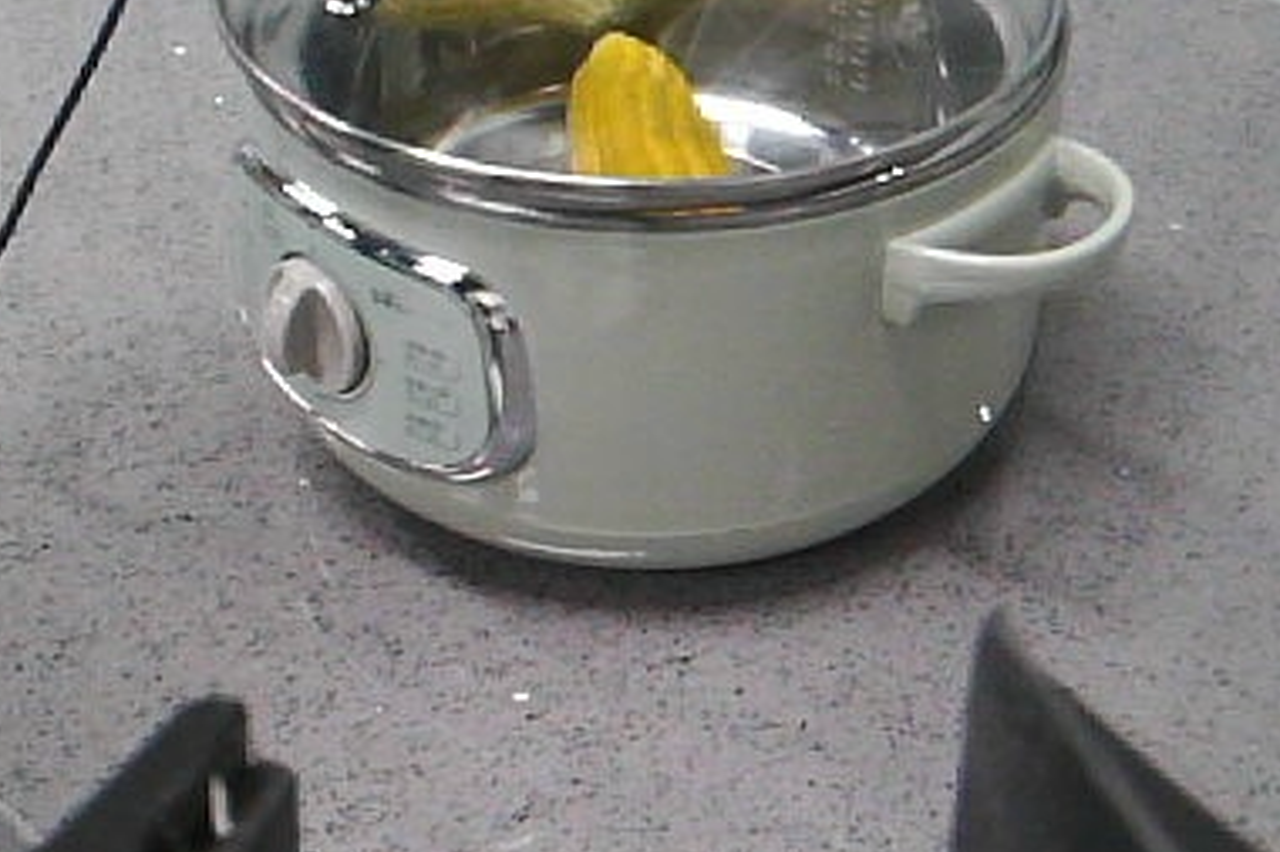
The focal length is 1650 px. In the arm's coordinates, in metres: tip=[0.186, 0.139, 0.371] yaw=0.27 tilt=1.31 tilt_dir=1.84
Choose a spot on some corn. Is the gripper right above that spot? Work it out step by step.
Corn: pixel (634, 122)
Going straight down, the gripper lands: below the image
Gap right in the image ~ 0.009 m
Gap up in the image ~ 0.378 m
Image right, in the arm's axes = (cos(yaw), sin(yaw)) = (cos(0.27), sin(0.27)) = (0.964, 0.267)
Image up, in the arm's axes = (-sin(yaw), cos(yaw)) = (-0.267, 0.964)
Move = gap right * image right + gap up * image up = 0.009 * (0.964, 0.267) + 0.378 * (-0.267, 0.964) = (-0.092, 0.367) m
Target = tip + move = (0.186, 0.139) + (-0.092, 0.367) = (0.094, 0.506) m
Distance to move = sqrt((-0.092)**2 + 0.367**2) = 0.378 m
Lined up (within 0.02 m)? 0.378 >= 0.02, so no
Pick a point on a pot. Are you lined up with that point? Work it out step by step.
Pot: pixel (604, 372)
Going straight down, the gripper lands: below the image
Gap right in the image ~ -0.002 m
Gap up in the image ~ 0.256 m
Image right, in the arm's axes = (cos(yaw), sin(yaw)) = (cos(0.27), sin(0.27)) = (0.964, 0.267)
Image up, in the arm's axes = (-sin(yaw), cos(yaw)) = (-0.267, 0.964)
Move = gap right * image right + gap up * image up = -0.002 * (0.964, 0.267) + 0.256 * (-0.267, 0.964) = (-0.070, 0.246) m
Target = tip + move = (0.186, 0.139) + (-0.070, 0.246) = (0.116, 0.385) m
Distance to move = sqrt((-0.070)**2 + 0.246**2) = 0.256 m
Lined up (within 0.02 m)? 0.256 >= 0.02, so no
